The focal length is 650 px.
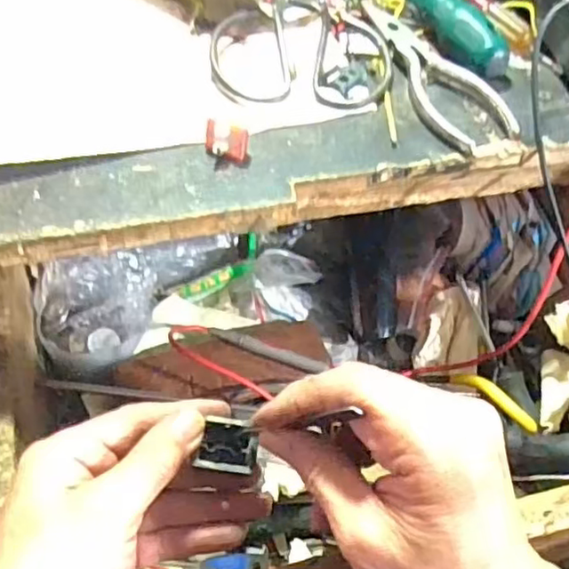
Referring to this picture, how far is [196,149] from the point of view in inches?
14.16

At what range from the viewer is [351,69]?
40.4 centimetres

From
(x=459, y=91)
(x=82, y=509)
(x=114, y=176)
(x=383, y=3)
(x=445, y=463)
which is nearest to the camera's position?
(x=445, y=463)

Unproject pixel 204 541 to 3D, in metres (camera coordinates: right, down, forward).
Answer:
(-0.039, 0.127, 0.315)

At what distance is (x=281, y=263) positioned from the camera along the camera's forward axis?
496 millimetres

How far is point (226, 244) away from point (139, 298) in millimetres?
86

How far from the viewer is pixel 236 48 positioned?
41.7 cm

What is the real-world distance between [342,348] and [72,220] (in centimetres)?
23.8

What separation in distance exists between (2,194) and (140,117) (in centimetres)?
9.1

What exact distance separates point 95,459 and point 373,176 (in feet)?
0.672

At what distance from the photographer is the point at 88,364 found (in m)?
0.435

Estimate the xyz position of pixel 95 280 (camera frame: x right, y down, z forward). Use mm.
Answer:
(-130, -3, 447)

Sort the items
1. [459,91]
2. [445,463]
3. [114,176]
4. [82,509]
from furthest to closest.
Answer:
1. [459,91]
2. [114,176]
3. [82,509]
4. [445,463]

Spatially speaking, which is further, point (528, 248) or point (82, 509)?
point (528, 248)

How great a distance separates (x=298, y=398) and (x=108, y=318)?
227mm

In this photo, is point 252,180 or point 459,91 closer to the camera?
point 252,180

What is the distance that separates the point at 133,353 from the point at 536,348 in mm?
293

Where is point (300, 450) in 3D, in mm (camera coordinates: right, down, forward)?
(7, 69, 266)

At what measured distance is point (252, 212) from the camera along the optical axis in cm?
33.7

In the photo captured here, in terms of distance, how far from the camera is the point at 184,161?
0.353 metres

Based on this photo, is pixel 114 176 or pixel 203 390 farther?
pixel 203 390

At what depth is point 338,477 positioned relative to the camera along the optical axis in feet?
0.846

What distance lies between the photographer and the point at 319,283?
50.3 cm
